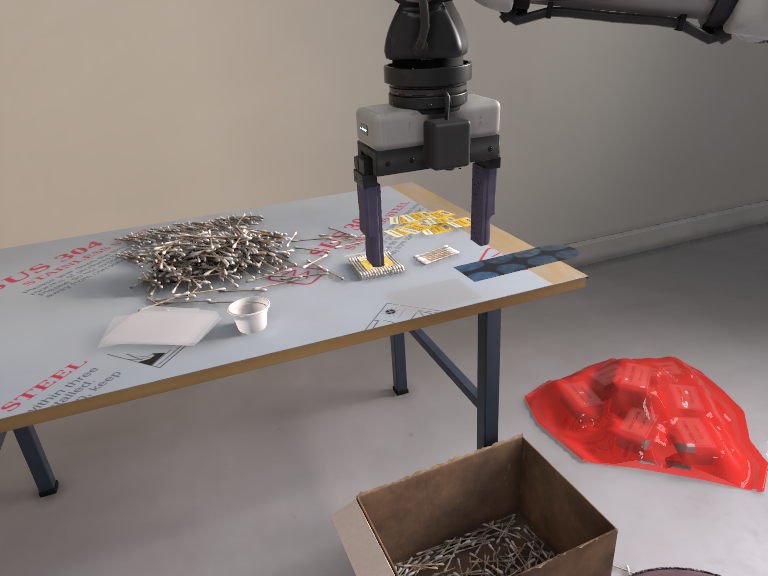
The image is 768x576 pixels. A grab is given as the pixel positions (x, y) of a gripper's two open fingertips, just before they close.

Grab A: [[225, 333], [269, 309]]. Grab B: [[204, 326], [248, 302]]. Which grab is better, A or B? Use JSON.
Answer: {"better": "A", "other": "misses"}

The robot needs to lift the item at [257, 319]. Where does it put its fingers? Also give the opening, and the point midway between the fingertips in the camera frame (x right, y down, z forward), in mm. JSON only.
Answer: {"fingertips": [[222, 327], [280, 316]], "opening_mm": 75, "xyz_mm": [-173, 45, 732]}

